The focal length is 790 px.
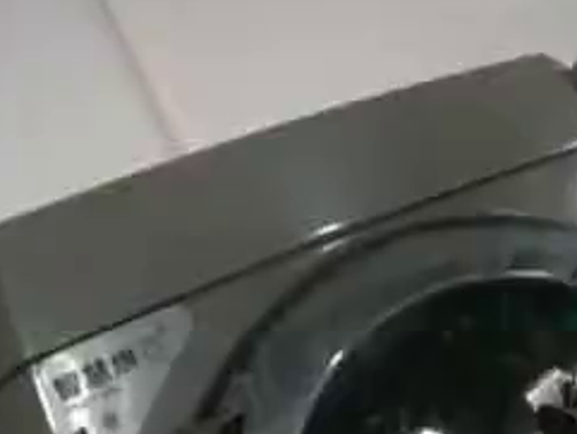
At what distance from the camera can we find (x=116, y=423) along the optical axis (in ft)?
1.99

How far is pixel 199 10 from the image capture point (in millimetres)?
1974

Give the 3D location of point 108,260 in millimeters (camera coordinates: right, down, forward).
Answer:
(-149, 37, 680)

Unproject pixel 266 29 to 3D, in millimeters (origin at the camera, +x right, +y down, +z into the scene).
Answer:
(-48, -454, 1949)

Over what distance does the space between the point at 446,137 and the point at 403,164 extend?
63mm

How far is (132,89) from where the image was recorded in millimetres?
1819

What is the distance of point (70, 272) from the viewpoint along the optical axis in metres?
0.67

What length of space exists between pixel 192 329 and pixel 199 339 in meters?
0.01

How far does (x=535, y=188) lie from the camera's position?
0.77 meters

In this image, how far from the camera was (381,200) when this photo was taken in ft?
2.42

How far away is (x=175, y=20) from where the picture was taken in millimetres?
1948

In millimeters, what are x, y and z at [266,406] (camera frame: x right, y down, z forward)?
(-15, 143, 597)

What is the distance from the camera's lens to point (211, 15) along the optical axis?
196.5 cm

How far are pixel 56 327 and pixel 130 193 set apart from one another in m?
0.14

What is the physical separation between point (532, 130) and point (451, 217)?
0.17 metres

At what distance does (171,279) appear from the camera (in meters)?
0.67
